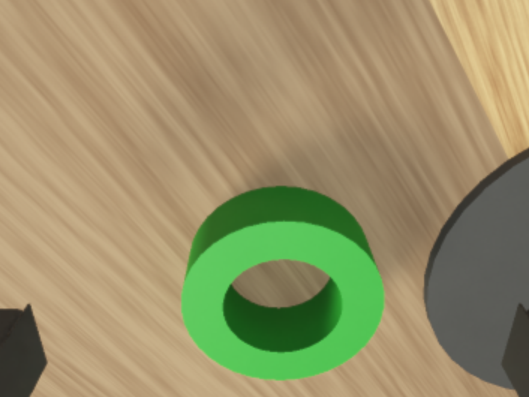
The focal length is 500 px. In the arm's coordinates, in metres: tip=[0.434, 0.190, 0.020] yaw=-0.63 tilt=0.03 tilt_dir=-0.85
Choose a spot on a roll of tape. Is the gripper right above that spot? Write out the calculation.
Roll of tape: pixel (289, 328)
Where the gripper would land: (267, 250)
Gap right in the image ≈ 0.005 m
Gap up in the image ≈ -0.021 m
Image right, in the arm's axes = (cos(yaw), sin(yaw)) = (cos(-0.63), sin(-0.63)) = (0.808, -0.589)
Image up, in the arm's axes = (-sin(yaw), cos(yaw)) = (0.589, 0.808)
Move = gap right · image right + gap up · image up = 0.005 · (0.808, -0.589) + (-0.021) · (0.589, 0.808) = (-0.008, -0.020) m
Goal = tip + move = (0.434, 0.190) + (-0.008, -0.020) = (0.426, 0.170) m
Distance to move = √((-0.008)² + (-0.020)²) = 0.022 m
Lined up (within 0.02 m)? 0.022 ≥ 0.02, so no
